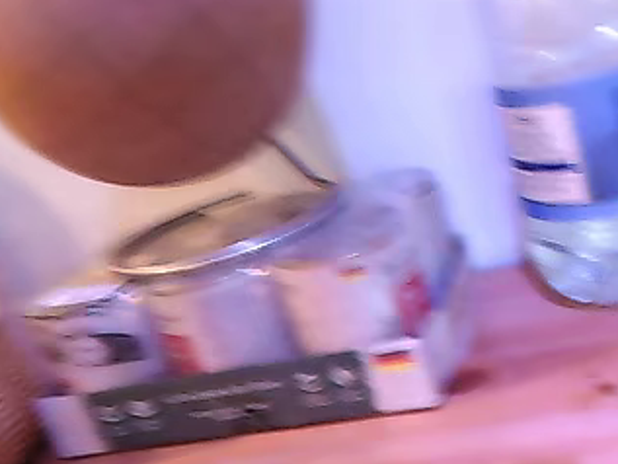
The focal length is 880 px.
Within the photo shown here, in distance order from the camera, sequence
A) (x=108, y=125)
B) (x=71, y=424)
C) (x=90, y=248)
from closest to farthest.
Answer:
1. (x=108, y=125)
2. (x=71, y=424)
3. (x=90, y=248)

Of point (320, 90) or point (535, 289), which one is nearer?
point (535, 289)

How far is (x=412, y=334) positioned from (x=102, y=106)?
0.818ft

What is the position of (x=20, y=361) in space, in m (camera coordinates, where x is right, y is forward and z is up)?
(-0.220, 0.718, -0.102)

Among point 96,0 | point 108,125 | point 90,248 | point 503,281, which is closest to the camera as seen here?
point 96,0

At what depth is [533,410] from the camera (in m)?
0.53

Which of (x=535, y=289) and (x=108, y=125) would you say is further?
(x=535, y=289)

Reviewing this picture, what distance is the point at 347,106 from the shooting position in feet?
2.56

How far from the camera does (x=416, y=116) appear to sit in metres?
0.77

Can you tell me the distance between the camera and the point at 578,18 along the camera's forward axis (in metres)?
0.59

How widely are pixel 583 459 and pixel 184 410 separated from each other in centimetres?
30.6

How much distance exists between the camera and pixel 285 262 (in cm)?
60.3

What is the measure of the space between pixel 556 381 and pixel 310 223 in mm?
213

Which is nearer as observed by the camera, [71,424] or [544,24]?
[544,24]

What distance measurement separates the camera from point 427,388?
22.73 inches

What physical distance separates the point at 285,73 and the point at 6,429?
332 millimetres

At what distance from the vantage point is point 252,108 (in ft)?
2.09

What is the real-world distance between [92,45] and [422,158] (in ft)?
0.99

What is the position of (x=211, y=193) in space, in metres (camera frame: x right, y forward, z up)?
(-0.087, 0.836, 0.034)

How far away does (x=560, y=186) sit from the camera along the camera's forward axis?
0.62 metres

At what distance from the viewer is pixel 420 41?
2.427 ft

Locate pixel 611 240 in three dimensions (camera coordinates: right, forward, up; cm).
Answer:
(21.8, 62.0, -0.5)

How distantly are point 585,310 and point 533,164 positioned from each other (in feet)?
0.39
